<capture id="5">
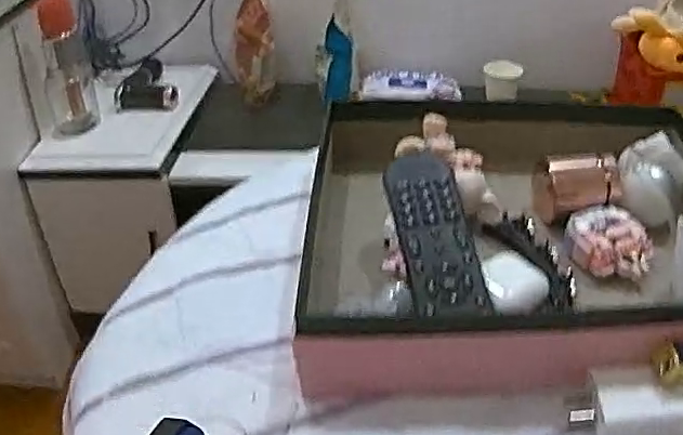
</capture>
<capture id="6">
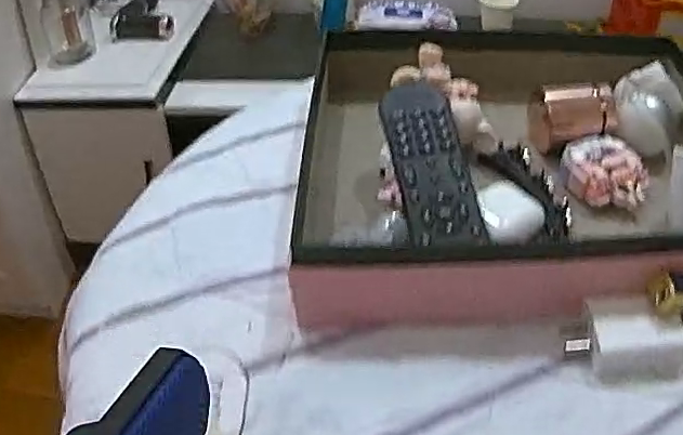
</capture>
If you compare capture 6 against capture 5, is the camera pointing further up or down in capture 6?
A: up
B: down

B: down

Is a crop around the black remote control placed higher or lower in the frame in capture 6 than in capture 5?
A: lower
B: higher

B: higher

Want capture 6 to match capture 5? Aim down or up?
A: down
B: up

B: up

